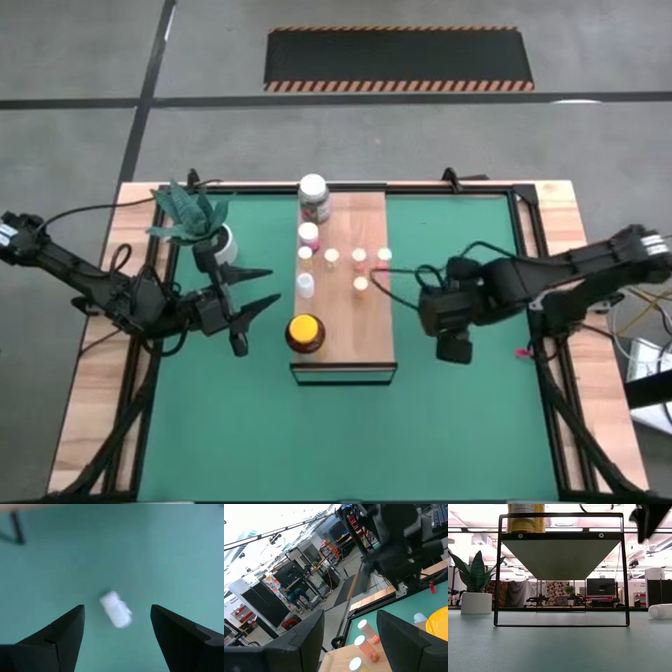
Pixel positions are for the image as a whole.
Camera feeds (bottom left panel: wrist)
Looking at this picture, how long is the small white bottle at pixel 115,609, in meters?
0.078 m
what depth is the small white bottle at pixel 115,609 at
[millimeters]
295 mm
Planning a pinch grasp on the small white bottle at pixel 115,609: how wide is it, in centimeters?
3.9 cm
